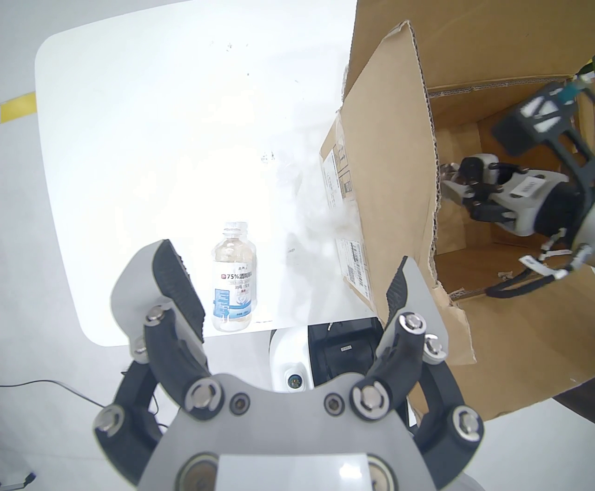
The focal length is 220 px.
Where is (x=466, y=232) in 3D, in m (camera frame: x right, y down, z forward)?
(0.326, -0.029, 0.397)

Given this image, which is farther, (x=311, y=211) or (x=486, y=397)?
(x=311, y=211)

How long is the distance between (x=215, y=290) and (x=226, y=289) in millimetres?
19

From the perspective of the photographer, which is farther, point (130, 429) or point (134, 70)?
point (134, 70)

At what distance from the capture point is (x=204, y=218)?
39.2 centimetres

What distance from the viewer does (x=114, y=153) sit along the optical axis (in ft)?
1.208

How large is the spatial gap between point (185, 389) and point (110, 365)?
141.7cm

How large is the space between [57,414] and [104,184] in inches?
60.81

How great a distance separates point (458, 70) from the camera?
0.200 m

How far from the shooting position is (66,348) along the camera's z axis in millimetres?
1026

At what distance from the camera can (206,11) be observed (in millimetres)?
342

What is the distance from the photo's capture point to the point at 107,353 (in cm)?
104.3

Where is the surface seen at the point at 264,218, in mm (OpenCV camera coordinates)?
(-45, -53, 397)

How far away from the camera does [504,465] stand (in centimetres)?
124.2

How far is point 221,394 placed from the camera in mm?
58

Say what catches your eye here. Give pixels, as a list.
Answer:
- box wall (386,195)
- clear plastic bottle (232,277)

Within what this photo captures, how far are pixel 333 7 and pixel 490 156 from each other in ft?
1.154

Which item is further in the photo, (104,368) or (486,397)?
(104,368)
